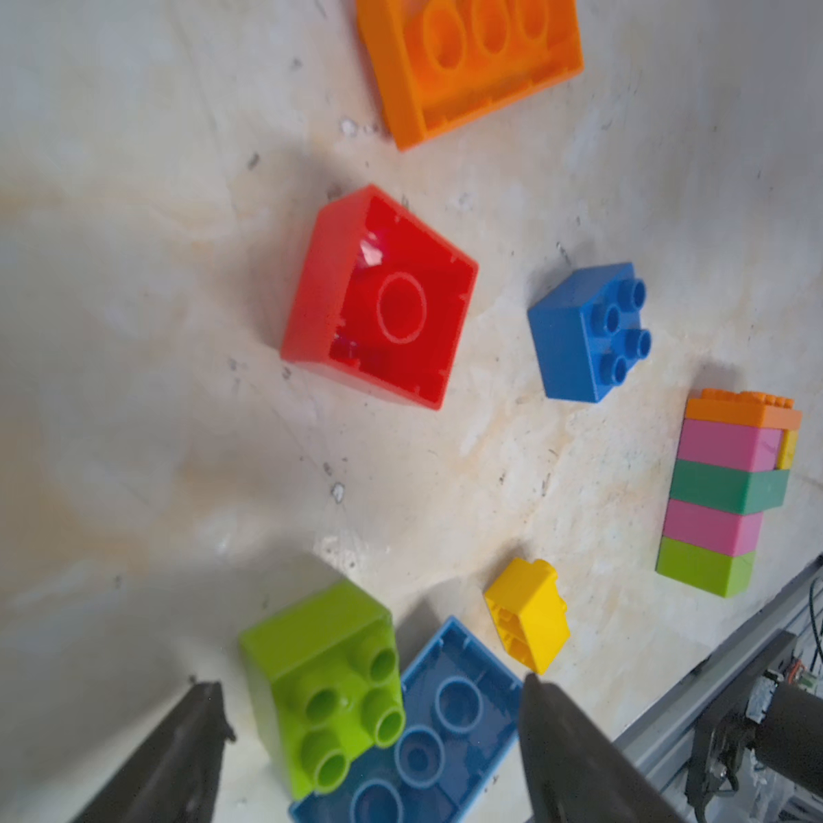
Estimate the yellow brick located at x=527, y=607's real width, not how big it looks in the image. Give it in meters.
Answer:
Just about 0.024 meters.
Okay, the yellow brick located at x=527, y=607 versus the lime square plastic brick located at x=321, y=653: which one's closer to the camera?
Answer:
The lime square plastic brick.
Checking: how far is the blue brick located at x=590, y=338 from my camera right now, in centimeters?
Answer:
The depth is 13.7 centimeters.
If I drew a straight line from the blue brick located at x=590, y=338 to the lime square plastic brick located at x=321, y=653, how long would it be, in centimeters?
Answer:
About 11.1 centimeters, straight-line.
